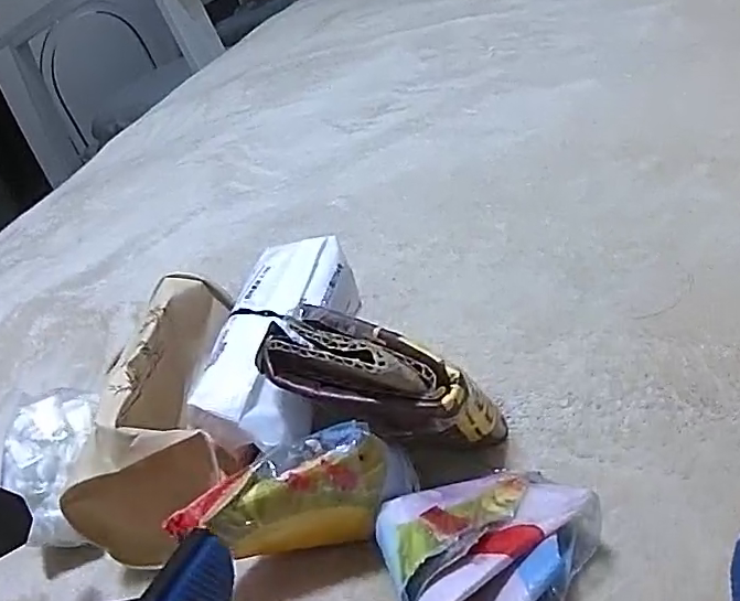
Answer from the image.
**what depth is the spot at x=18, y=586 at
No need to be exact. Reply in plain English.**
About 23 cm from the camera.

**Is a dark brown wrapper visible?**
Yep

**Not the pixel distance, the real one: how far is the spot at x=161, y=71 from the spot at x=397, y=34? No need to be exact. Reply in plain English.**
Roughly 111 cm in a straight line.

